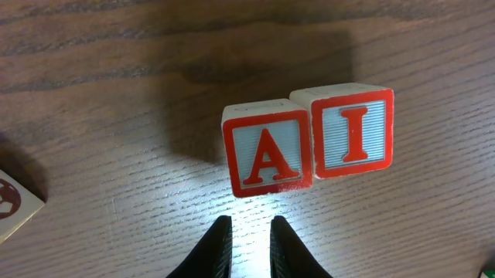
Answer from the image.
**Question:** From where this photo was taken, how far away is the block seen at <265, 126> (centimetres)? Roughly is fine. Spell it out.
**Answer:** eight centimetres

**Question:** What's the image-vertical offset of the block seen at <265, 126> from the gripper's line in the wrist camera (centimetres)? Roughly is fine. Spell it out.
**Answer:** up by four centimetres

